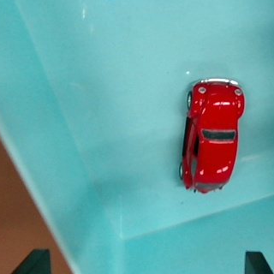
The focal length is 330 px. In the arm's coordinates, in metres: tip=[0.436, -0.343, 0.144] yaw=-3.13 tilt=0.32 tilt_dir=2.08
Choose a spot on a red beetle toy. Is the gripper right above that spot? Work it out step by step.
Red beetle toy: pixel (213, 134)
Spot straight below the gripper: (132, 142)
Offset right in the picture ≈ 0.065 m
Offset up in the picture ≈ 0.015 m
Picture right, in the arm's axes = (cos(yaw), sin(yaw)) = (cos(-3.13), sin(-3.13)) = (-1.000, -0.012)
Picture up, in the arm's axes = (-sin(yaw), cos(yaw)) = (0.012, -1.000)
Move = offset right · picture right + offset up · picture up = 0.065 · (-1.000, -0.012) + 0.015 · (0.012, -1.000) = (-0.065, -0.016) m
New position = tip + move = (0.436, -0.343) + (-0.065, -0.016) = (0.371, -0.359) m
Length of the move = √((-0.065)² + (-0.016)²) = 0.067 m
Lined up (within 0.02 m)? 0.067 ≥ 0.02, so no
